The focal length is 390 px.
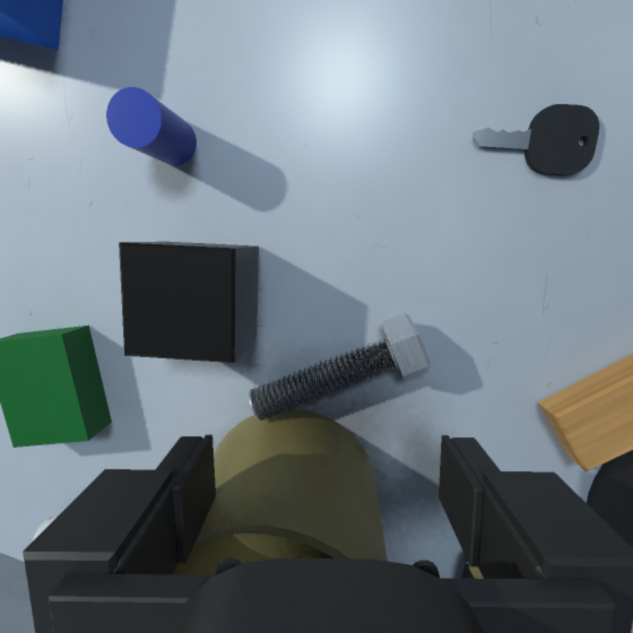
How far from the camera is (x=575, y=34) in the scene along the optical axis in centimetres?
15.7

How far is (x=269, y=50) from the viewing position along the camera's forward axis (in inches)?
6.49

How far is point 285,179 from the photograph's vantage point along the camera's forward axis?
0.175 m

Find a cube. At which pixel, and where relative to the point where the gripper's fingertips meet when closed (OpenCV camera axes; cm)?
(189, 300), offset (-5.0, -5.6, 1.2)

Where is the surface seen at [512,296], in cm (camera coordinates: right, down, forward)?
(8.9, -0.9, 17.9)

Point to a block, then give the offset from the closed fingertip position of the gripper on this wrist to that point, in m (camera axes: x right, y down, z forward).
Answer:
[52, 387], offset (-0.124, -0.018, 0.048)

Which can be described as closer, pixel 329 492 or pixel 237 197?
pixel 329 492

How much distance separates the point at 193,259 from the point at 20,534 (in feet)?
0.667

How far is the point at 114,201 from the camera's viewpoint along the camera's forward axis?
0.181m

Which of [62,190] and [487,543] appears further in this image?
[62,190]

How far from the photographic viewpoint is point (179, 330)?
0.146 meters

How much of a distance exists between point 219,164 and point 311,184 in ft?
0.137

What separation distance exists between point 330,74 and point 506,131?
0.078 metres

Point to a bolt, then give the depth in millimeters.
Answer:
(345, 370), 172 millimeters

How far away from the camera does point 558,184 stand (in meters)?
0.168

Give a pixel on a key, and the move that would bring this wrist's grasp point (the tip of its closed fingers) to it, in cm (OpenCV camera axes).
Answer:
(551, 139), offset (9.3, -12.3, 3.0)

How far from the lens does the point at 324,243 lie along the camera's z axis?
0.179m

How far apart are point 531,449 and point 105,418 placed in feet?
0.696

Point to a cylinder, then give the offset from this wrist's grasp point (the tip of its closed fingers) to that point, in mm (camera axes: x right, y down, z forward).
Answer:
(149,127), offset (-63, -118, 9)

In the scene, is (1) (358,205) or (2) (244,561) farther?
(2) (244,561)

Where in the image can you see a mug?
(289, 495)

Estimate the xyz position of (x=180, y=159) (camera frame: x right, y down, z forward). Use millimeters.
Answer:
(-59, -67, 169)

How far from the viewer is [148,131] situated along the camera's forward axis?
0.461 feet
